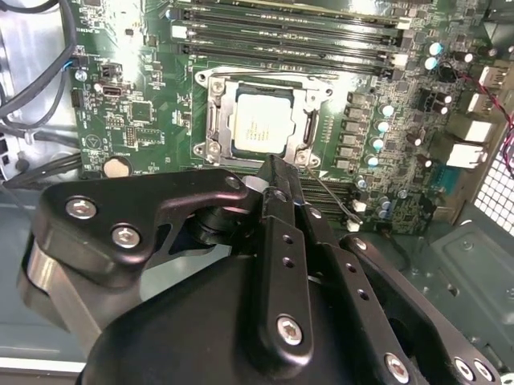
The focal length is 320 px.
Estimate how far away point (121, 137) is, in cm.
25.5
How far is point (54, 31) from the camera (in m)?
0.230
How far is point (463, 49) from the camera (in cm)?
22.5
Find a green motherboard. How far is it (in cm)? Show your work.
Location: (341, 87)
Endpoints: (76, 116), (466, 116)
Apparent span = 466 - 76 = 390 px
Actual span: about 29.6 cm
Depth = focal length * actual span / apparent span = 320 * 29.6 / 390 = 24.3 cm
